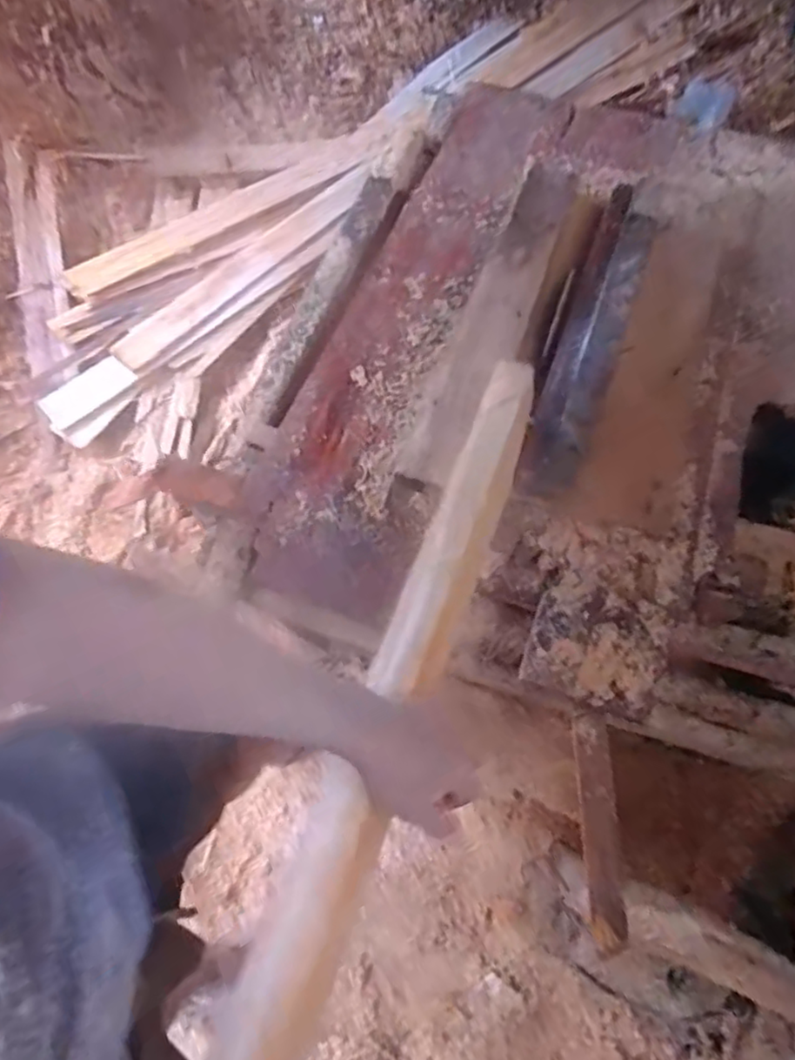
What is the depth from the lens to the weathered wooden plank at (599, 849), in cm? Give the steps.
Edges: (590, 714), (612, 954)
Actual size across the line of sight ≈ 25.4 cm
Size in the image = √((612 − 590)² + (954 − 714)²) = 241 px
Focal length ≈ 650 px
Depth = focal length × actual size ÷ size in the image = 650 × 25.4 ÷ 241 = 68.5 cm
